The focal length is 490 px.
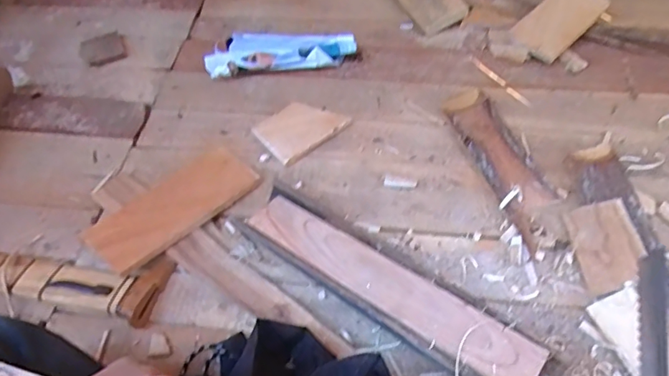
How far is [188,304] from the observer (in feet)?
2.127

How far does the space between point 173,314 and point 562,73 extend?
74.9cm

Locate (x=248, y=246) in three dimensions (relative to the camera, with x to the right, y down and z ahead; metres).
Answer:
(-0.119, 0.082, 0.684)

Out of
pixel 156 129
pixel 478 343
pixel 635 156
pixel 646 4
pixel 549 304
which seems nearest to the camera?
pixel 478 343

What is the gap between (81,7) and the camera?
1.094m

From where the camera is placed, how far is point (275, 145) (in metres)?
0.777

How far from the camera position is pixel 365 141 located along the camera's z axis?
79.9 centimetres

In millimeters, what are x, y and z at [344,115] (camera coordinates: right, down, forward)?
(16, -121, 824)

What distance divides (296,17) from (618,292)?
2.461 ft

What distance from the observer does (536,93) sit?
0.847 meters

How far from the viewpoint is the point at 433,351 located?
536 millimetres

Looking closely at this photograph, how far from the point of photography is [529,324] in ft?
1.996

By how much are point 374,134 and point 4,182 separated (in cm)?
61.1

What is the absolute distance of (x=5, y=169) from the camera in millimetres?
823

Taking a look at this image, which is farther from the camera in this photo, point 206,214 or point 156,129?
point 156,129

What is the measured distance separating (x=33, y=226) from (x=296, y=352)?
0.497m

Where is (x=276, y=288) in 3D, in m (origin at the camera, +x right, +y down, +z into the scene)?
(-0.075, 0.129, 0.633)

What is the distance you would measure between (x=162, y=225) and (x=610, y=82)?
768 millimetres

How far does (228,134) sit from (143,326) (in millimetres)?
338

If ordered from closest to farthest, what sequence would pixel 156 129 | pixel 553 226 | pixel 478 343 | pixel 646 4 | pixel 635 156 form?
pixel 478 343, pixel 553 226, pixel 635 156, pixel 156 129, pixel 646 4

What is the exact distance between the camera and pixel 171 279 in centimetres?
66.7

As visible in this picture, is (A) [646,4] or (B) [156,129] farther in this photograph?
(A) [646,4]
